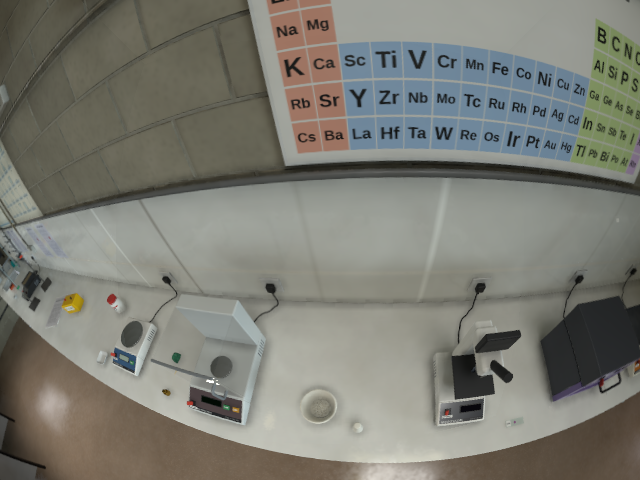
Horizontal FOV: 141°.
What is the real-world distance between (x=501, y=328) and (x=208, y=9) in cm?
136.9

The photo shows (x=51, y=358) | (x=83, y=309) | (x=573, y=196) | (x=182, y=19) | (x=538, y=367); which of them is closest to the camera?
(x=182, y=19)

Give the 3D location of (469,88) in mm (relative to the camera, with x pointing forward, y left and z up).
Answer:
(423, -318, 322)

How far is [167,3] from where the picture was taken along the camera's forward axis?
342 millimetres

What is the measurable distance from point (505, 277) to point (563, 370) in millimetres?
441

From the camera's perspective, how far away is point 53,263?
147.4 cm

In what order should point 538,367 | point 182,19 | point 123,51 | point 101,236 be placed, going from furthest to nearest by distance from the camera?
point 101,236 → point 538,367 → point 123,51 → point 182,19

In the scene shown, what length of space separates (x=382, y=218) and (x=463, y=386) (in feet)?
1.804

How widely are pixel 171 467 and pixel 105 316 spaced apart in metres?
1.289

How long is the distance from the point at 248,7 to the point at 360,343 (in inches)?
41.83

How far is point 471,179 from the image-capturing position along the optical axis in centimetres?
58.2

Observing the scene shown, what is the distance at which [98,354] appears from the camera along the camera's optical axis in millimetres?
946

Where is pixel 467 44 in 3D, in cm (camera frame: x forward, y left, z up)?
(35.7, -29.6, 39.2)

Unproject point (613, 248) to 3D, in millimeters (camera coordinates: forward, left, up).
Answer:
(611, -1293, -37)

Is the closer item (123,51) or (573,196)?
(123,51)

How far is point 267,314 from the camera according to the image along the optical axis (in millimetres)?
1059

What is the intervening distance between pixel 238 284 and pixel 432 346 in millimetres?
823

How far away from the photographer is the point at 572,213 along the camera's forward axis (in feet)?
1.866

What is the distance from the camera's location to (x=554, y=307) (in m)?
0.808

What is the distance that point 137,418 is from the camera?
4.867 feet

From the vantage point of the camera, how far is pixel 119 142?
0.624 meters

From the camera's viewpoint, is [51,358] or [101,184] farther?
[51,358]

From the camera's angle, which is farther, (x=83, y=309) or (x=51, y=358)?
(x=51, y=358)
